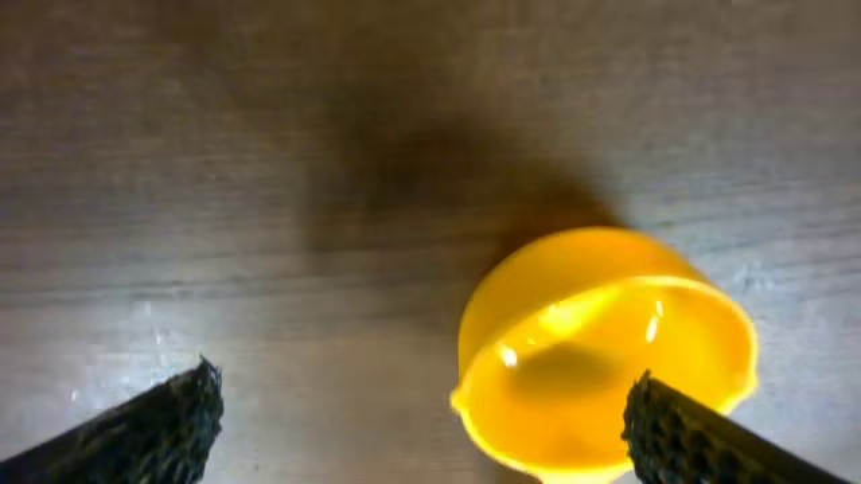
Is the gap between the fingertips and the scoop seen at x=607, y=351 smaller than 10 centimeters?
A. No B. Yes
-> B
